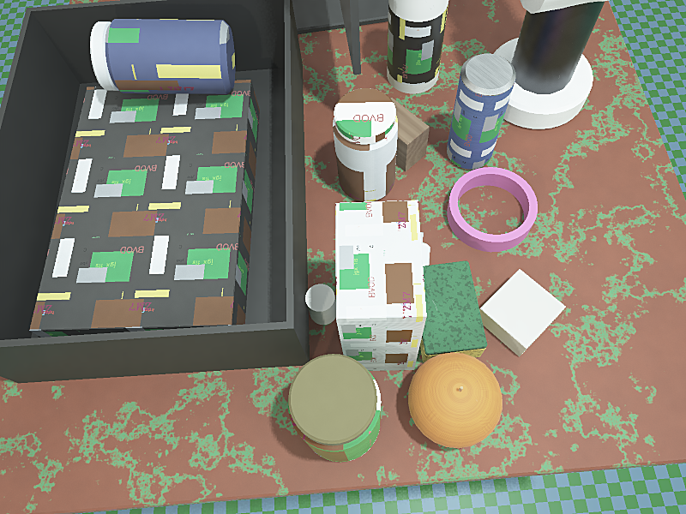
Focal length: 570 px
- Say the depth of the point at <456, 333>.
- 53.8 cm
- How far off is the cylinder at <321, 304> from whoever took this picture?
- 55.5 cm
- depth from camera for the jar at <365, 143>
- 54.8 cm
